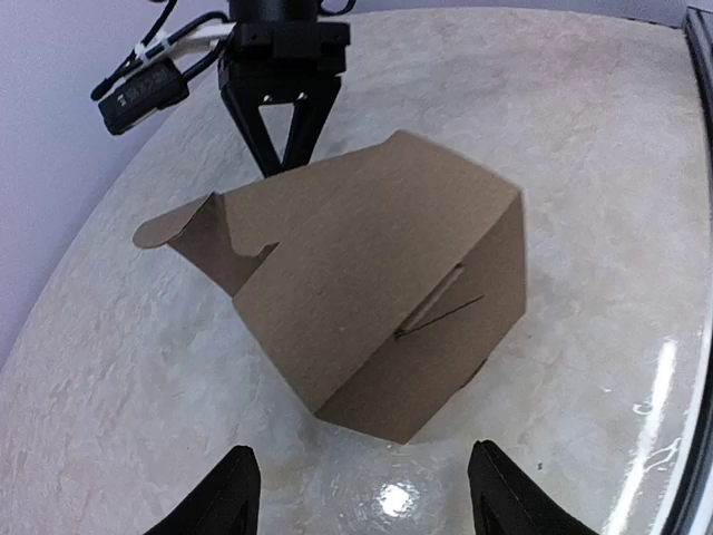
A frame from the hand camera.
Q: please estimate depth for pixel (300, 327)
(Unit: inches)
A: Around 5.1 in
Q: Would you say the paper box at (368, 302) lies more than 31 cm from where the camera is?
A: Nope
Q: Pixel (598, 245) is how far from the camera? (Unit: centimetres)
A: Around 21.7 cm
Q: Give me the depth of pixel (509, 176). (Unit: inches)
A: Around 10.6 in
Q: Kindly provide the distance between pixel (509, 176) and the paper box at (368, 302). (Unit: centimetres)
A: Around 19.6 cm
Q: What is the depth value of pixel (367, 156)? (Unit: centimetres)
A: Around 15.7 cm
